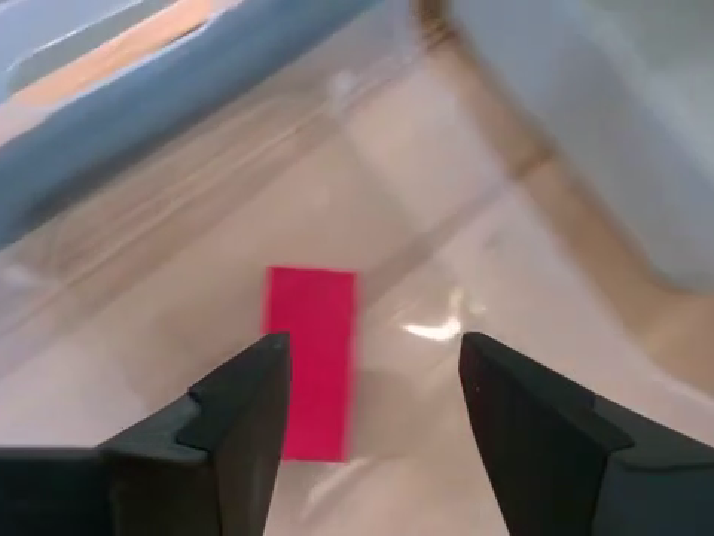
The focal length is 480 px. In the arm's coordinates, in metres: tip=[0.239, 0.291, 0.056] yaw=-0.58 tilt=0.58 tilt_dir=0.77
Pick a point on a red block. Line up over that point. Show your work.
Red block: at (311, 378)
Going straight down, the gripper lands at: (351, 362)
Offset right in the picture ≈ -0.013 m
Offset up in the picture ≈ -0.006 m
Picture right, in the arm's axes = (cos(yaw), sin(yaw)) = (cos(-0.58), sin(-0.58)) = (0.836, -0.548)
Picture up, in the arm's axes = (-sin(yaw), cos(yaw)) = (0.548, 0.836)
Move = offset right × picture right + offset up × picture up = -0.013 × (0.836, -0.548) + (-0.006) × (0.548, 0.836) = (-0.014, 0.002) m
New position = tip + move = (0.239, 0.291) + (-0.014, 0.002) = (0.225, 0.293) m
Length of the move = √((-0.014)² + 0.002²) = 0.014 m
Lined up already (within 0.02 m)? 0.014 < 0.02, so yes
